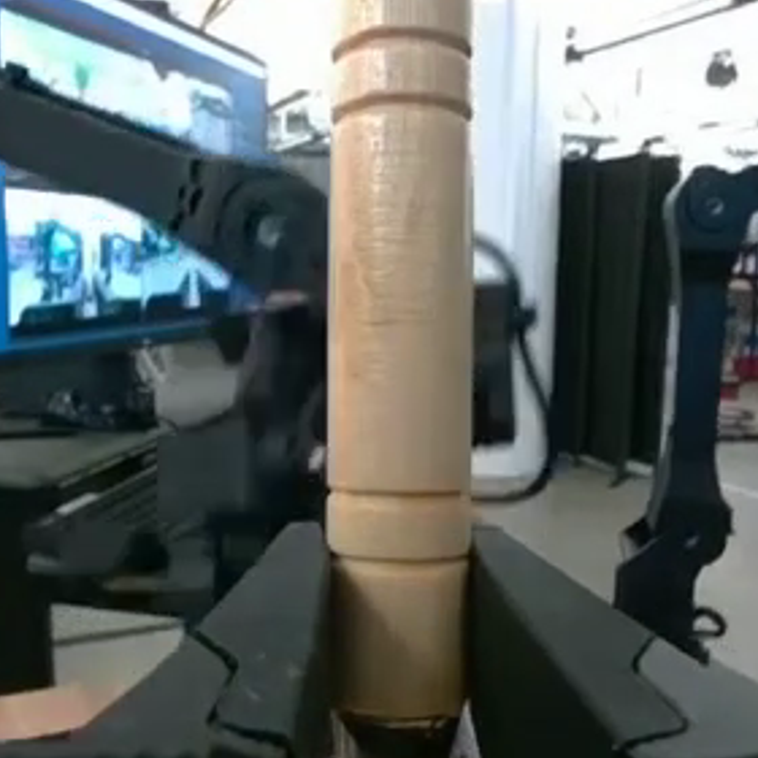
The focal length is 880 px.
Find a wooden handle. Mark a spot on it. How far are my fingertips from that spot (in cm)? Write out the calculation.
Where the fingertips would meet: at (397, 564), depth ≈ 11.0 cm
Wooden handle: at (402, 52), depth ≈ 9.1 cm
Forward = object depth - fingertip depth = 9.1 - 11.0 = -1.9 cm
Right of the fingertips ≈ -0.1 cm
Down from the fingertips ≈ -5.6 cm
Straight-line distance = √(forward² + right² + down²) = √((-1.9)² + (-0.1)² + (-5.6)²) = 5.9 cm
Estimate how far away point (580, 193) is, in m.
4.50
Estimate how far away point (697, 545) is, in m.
0.71
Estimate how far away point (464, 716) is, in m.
0.10
